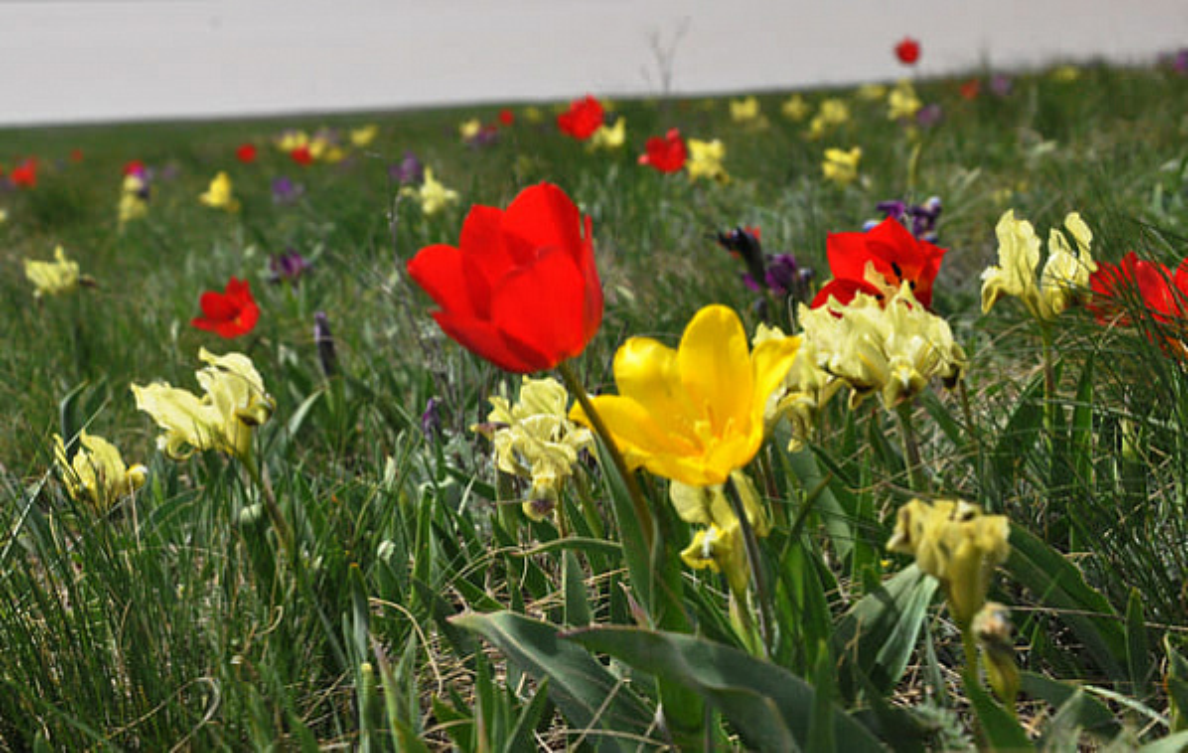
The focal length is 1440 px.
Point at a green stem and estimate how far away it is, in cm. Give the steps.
Pixel: (610, 451)
Edge pixels: (563, 362), (654, 541)
Apparent size = √((654 − 563)² + (541 − 362)²) = 201 px
True size ≈ 5.9 cm
Depth = focal length × true size / apparent size = 1440 × 5.9 / 201 = 42.3 cm
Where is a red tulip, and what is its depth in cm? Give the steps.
Pixel: (517, 283)
Edge pixels: (434, 316), (593, 251)
Apparent size = √((593 − 434)² + (316 − 251)²) = 172 px
True size ≈ 5.1 cm
Depth = focal length × true size / apparent size = 1440 × 5.1 / 172 = 42.7 cm
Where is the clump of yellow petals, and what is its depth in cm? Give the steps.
Pixel: (694, 398)
Edge pixels: (616, 444), (797, 338)
Apparent size = √((797 − 616)² + (444 − 338)²) = 210 px
True size ≈ 6.4 cm
Depth = focal length × true size / apparent size = 1440 × 6.4 / 210 = 43.9 cm
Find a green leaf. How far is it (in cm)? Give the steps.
Pixel: (1069, 601)
Edge pixels: (1012, 525), (1129, 678)
Apparent size = √((1129 − 1012)² + (678 − 525)²) = 193 px
True size ≈ 6.9 cm
Depth = focal length × true size / apparent size = 1440 × 6.9 / 193 = 51.5 cm
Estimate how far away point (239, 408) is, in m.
0.607
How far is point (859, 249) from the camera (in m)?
0.593
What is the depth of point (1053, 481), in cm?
57.9
